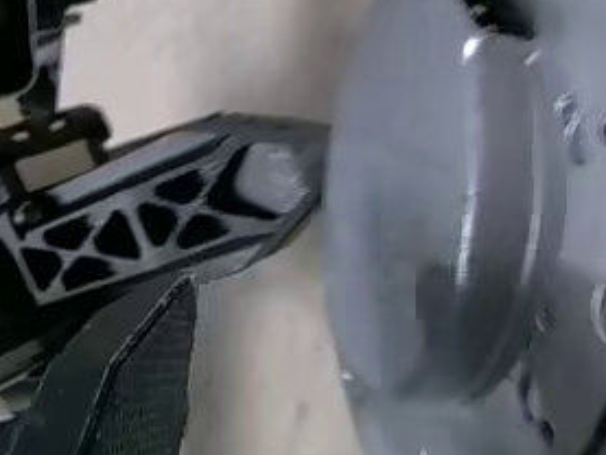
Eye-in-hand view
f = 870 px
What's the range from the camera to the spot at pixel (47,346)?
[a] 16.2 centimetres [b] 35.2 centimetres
[a]
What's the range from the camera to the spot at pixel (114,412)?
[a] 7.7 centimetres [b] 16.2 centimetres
[a]
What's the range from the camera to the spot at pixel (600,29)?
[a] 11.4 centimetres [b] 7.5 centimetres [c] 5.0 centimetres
[b]
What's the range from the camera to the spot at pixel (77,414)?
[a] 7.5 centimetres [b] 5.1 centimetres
[a]
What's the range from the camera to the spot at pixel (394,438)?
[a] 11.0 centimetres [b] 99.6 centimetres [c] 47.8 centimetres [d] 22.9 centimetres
[a]
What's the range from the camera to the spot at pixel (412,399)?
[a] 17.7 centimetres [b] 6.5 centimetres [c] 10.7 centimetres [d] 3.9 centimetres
[c]
